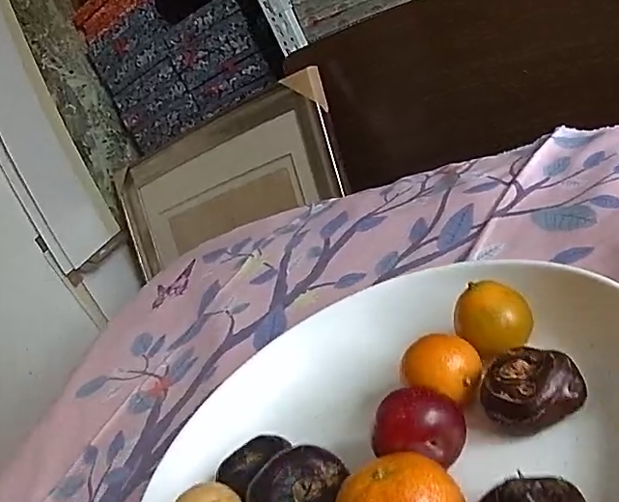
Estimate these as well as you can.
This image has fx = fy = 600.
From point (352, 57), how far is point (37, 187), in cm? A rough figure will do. 85
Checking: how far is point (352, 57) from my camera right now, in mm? 1154
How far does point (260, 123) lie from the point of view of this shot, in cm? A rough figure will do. 127
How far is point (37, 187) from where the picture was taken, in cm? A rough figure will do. 143
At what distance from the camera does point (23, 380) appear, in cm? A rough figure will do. 131
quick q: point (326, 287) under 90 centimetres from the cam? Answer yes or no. yes
